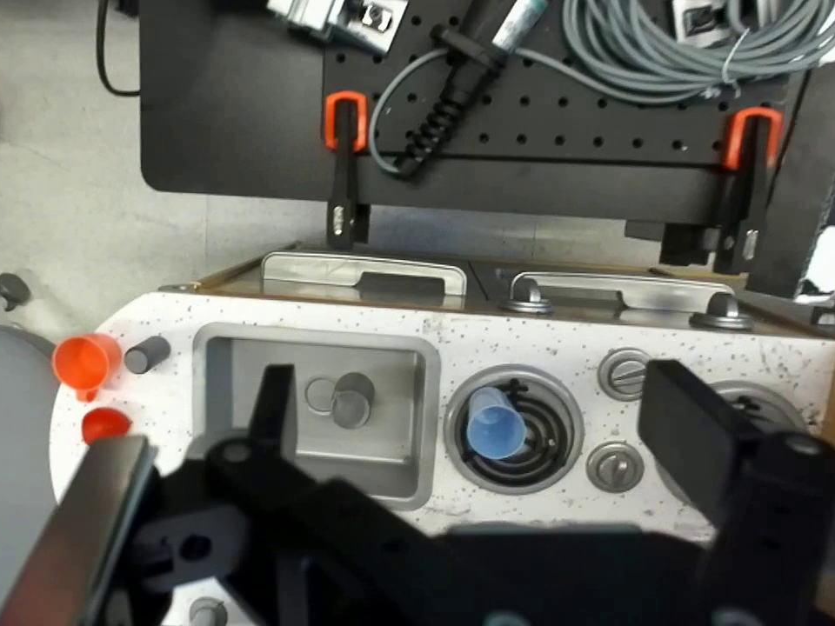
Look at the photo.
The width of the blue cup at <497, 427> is 5 centimetres.
